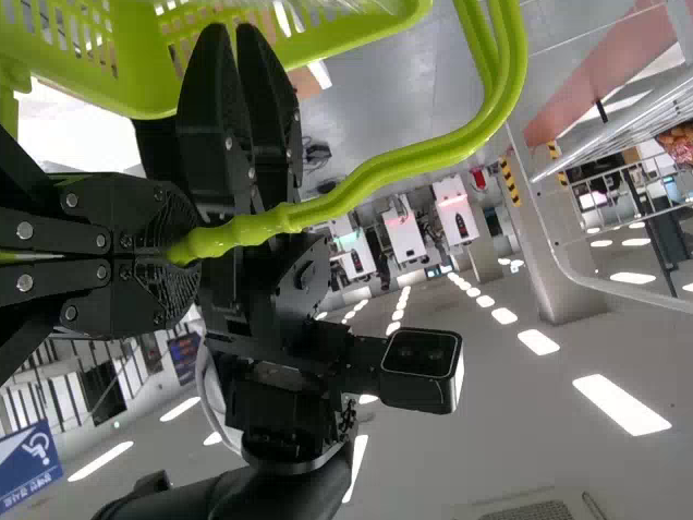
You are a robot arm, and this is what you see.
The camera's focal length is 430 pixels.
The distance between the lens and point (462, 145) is 16.2 cm.
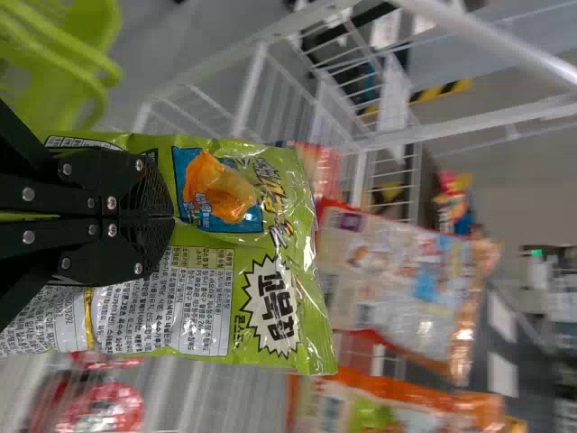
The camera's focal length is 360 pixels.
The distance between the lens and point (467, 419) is 33.9 cm.
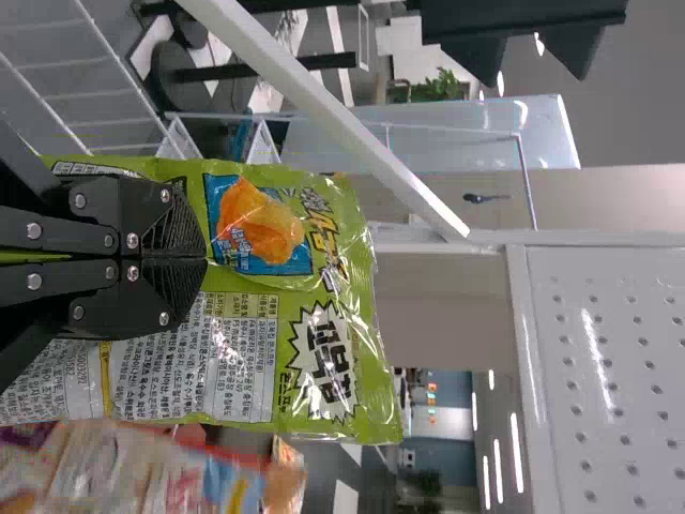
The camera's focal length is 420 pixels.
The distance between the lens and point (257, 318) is 16.4 cm.
